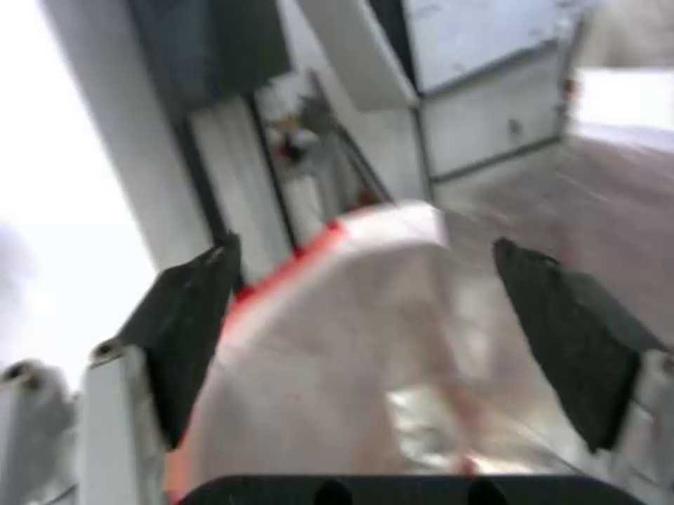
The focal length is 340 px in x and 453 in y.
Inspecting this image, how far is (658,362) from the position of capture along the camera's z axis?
7.0 cm

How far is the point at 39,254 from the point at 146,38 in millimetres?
451

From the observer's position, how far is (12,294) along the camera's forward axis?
814mm

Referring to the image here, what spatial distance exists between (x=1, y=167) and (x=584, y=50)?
2411mm

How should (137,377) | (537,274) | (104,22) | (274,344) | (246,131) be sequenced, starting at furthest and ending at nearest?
(246,131)
(104,22)
(274,344)
(537,274)
(137,377)

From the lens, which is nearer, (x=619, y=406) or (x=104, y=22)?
(x=619, y=406)

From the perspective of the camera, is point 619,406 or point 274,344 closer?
point 619,406

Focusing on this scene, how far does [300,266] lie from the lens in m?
0.297

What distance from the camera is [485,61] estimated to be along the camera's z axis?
282.3 centimetres

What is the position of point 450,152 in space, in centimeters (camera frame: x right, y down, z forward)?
(108.8, -73.3, 326.3)

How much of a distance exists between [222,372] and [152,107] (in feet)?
2.422

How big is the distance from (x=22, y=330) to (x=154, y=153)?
48.6 centimetres

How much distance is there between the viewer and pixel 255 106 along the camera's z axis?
4.236 feet

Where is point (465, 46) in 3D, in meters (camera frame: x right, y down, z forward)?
(1.058, -1.289, 2.791)

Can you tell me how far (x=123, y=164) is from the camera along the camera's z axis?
0.710 m

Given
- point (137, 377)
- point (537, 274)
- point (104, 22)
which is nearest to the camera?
point (137, 377)

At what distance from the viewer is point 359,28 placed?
133.3 centimetres

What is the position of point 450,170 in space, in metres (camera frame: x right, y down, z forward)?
(1.105, -0.615, 3.316)

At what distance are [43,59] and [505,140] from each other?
3.415 metres

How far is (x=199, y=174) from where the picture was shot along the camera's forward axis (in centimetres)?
78.1

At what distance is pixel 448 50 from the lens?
2.806 m

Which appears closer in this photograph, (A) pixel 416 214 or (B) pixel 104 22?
(A) pixel 416 214

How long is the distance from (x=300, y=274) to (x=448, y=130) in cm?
321.9
